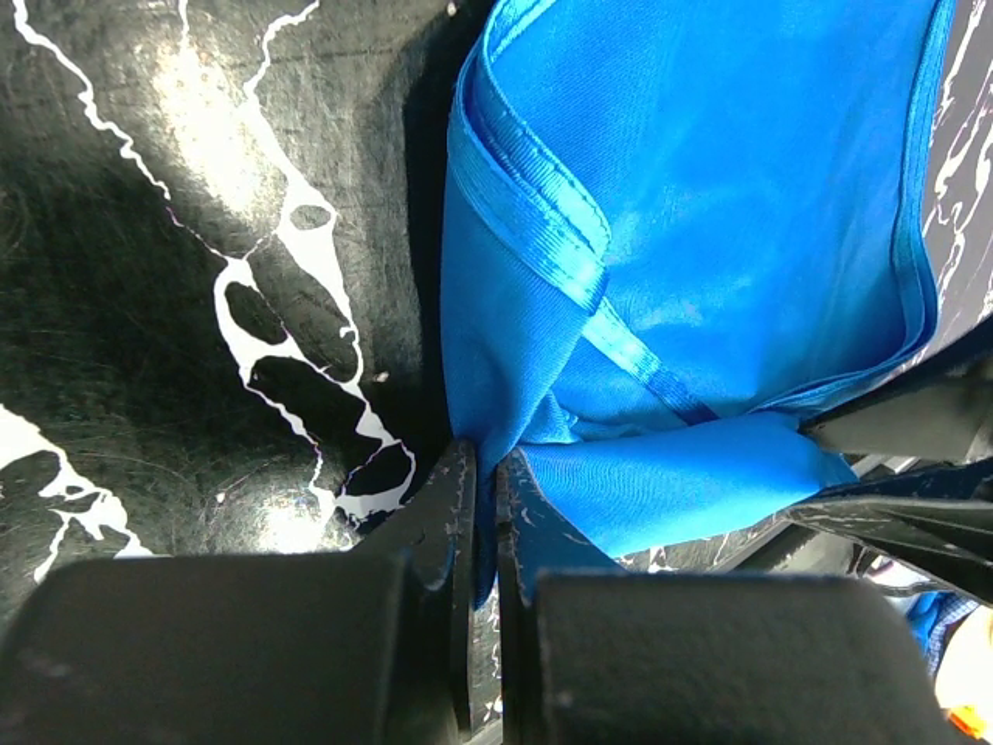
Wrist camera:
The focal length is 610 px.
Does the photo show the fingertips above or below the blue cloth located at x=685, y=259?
below
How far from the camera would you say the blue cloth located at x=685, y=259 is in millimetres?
175
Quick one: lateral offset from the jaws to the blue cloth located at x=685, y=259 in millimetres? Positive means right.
+56
